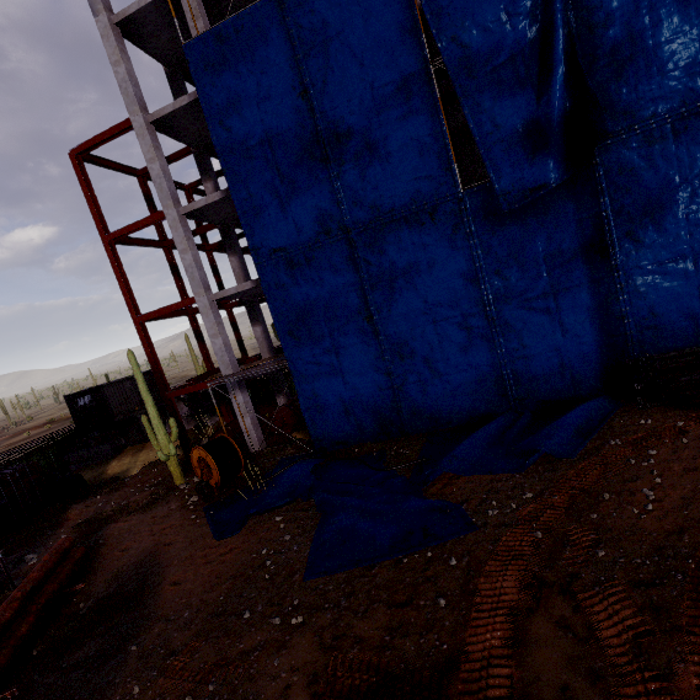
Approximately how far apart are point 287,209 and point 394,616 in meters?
13.1

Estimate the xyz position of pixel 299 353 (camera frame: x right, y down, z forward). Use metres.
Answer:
(-1.98, 0.16, 15.77)

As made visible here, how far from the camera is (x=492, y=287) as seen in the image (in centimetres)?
1341

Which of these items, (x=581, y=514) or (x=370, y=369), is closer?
(x=581, y=514)

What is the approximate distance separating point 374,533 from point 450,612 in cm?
297

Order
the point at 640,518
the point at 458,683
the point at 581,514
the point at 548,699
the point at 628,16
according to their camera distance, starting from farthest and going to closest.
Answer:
the point at 628,16, the point at 581,514, the point at 640,518, the point at 458,683, the point at 548,699

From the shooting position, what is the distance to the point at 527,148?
39.6ft

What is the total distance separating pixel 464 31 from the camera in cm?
1205

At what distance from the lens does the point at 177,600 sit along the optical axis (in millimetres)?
9410

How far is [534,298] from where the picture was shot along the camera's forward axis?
13124 millimetres

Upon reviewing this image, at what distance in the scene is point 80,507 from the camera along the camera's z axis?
18418 millimetres

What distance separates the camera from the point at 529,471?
10126mm

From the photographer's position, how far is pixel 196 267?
59.9 feet

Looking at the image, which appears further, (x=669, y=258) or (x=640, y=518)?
(x=669, y=258)

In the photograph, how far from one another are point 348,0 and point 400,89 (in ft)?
10.4

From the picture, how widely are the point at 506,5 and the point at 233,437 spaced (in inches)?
807

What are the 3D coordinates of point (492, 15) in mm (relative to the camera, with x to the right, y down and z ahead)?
(4226, -9847, 11759)

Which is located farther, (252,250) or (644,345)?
(252,250)

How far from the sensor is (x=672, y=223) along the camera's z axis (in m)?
11.7

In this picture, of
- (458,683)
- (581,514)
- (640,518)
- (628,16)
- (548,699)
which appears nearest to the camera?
(548,699)

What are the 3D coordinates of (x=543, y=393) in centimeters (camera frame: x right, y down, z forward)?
(683, 153, 1361)

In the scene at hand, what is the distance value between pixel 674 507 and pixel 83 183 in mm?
24561

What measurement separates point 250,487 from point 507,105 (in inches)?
614
